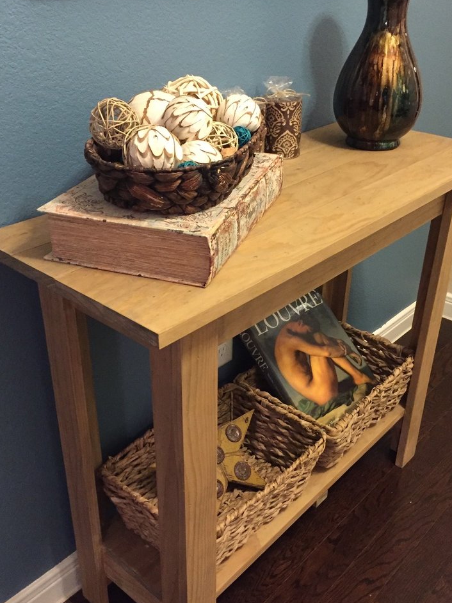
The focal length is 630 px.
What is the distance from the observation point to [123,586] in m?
1.16

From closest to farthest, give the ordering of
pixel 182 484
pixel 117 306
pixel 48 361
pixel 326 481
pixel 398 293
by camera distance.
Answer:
pixel 117 306
pixel 182 484
pixel 48 361
pixel 326 481
pixel 398 293

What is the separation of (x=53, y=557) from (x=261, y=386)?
551 mm

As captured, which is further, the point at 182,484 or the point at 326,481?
the point at 326,481

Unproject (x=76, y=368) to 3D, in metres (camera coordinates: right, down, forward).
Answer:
(-0.23, 0.10, 0.98)

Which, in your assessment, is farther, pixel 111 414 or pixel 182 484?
pixel 111 414

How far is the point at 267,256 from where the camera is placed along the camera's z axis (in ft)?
2.73

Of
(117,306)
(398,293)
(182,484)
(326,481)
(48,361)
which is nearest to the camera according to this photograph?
(117,306)

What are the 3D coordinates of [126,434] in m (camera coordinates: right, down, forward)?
(-0.20, 0.26, 1.26)

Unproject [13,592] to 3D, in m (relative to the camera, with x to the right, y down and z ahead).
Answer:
(-0.39, 0.54, 1.17)

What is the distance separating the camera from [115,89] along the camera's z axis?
38.9 inches

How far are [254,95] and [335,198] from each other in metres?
0.34

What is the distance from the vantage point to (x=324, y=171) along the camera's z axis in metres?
1.14

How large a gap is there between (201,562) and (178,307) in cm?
47

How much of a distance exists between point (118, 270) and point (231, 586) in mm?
825

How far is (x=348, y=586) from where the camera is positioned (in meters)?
1.31

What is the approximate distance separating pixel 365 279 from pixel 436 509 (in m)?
0.67

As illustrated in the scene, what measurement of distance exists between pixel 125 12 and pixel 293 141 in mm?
381

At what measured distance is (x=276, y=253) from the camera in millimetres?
840

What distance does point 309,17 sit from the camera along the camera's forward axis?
129 centimetres

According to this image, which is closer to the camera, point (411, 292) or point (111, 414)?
point (111, 414)

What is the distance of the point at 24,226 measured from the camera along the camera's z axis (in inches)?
35.9

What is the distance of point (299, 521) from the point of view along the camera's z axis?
1.45 m
